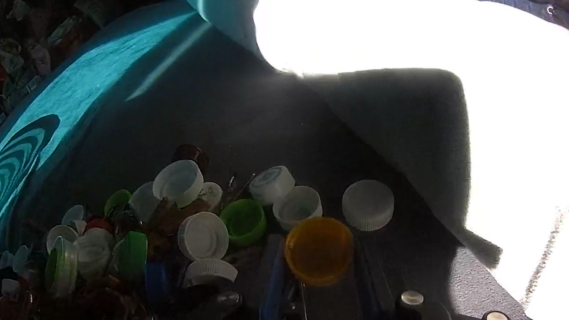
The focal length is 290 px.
Determine the physical width of the white cap @ (367, 199). (in millimetres) Tell me briefly.

Just about 32 mm.

Looking at this photo, what's the depth of the white cap @ (367, 199) in millimetres? Tell me briefly.

Maybe 176 mm.

